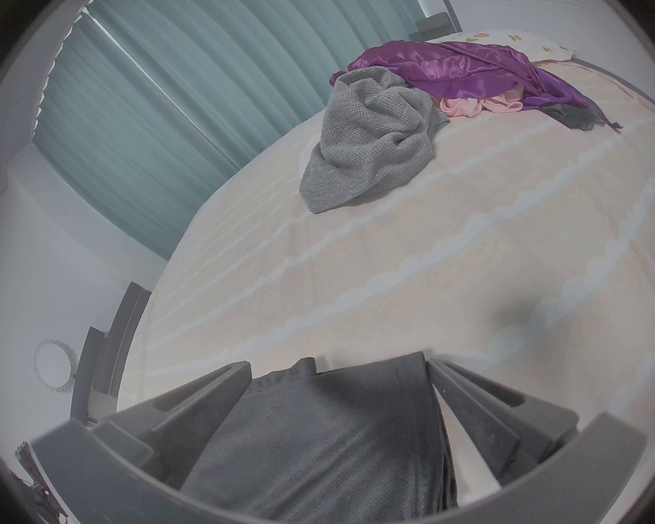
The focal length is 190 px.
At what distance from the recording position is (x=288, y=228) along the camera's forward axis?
10.36 inches

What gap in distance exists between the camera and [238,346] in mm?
190

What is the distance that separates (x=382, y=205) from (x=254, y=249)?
202mm

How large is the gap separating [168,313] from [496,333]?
0.612 metres

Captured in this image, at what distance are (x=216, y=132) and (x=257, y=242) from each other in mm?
1391

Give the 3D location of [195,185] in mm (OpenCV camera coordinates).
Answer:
(-1122, -659, 1387)

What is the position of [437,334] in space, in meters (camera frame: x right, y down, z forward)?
(0.066, 0.043, 0.101)

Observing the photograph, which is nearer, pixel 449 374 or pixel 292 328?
pixel 449 374

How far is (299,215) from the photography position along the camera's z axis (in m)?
0.265

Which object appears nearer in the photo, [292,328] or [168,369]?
[292,328]

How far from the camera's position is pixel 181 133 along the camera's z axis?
1.053 m

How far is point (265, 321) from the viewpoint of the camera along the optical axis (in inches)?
7.43

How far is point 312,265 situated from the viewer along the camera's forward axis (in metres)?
0.195

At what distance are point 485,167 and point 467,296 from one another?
0.138m

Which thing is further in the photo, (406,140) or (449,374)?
(406,140)

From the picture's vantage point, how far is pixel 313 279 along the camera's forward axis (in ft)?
0.599

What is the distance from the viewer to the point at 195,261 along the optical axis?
475mm

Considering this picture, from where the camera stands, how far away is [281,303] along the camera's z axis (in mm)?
190

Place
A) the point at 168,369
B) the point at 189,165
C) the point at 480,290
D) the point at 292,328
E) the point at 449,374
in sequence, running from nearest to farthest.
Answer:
the point at 449,374, the point at 480,290, the point at 292,328, the point at 168,369, the point at 189,165

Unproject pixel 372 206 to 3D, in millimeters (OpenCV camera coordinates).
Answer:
(47, -57, 194)

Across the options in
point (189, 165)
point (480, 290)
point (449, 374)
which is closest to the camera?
point (449, 374)

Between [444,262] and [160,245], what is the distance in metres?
2.649

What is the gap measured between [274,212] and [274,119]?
1.209 m
